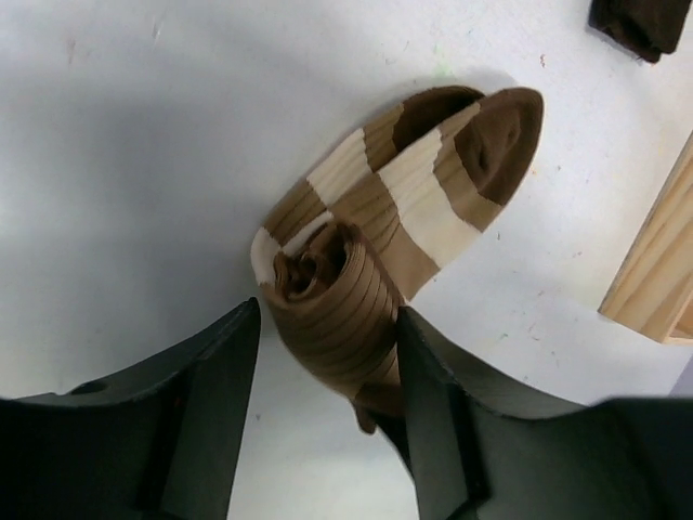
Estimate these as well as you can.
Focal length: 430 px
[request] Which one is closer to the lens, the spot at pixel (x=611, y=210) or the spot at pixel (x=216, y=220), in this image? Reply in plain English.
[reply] The spot at pixel (x=216, y=220), I think.
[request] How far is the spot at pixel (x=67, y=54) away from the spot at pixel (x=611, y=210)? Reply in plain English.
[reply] Just about 316 millimeters.
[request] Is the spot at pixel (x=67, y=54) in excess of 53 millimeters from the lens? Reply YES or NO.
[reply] YES
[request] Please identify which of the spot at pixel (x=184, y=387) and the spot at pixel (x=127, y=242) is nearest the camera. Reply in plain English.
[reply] The nearer one is the spot at pixel (x=184, y=387).
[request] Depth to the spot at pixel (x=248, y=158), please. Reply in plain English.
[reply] Maybe 138 millimeters.
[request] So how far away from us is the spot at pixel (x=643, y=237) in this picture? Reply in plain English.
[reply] 330 millimeters.
